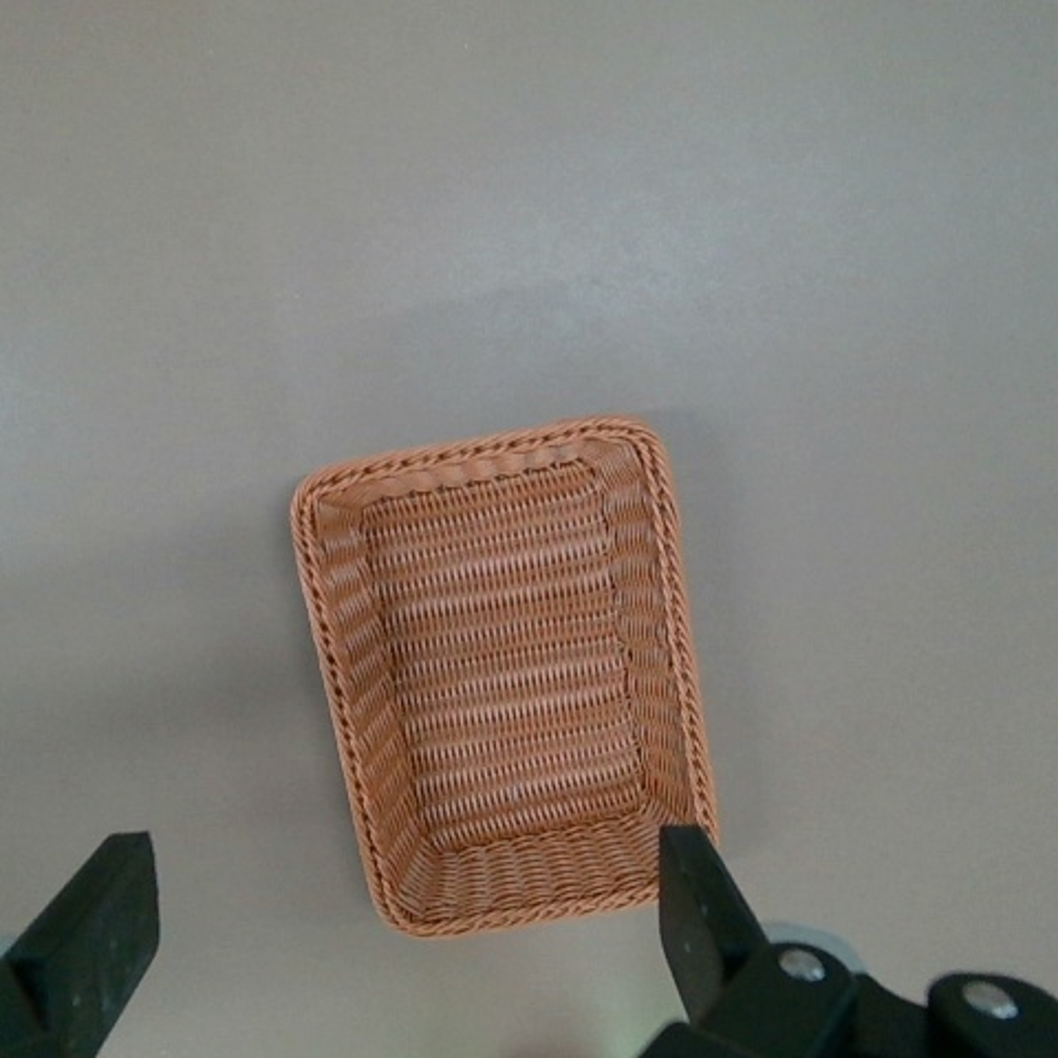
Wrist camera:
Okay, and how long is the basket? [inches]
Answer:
13.3 inches.
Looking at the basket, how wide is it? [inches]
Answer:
9.4 inches.
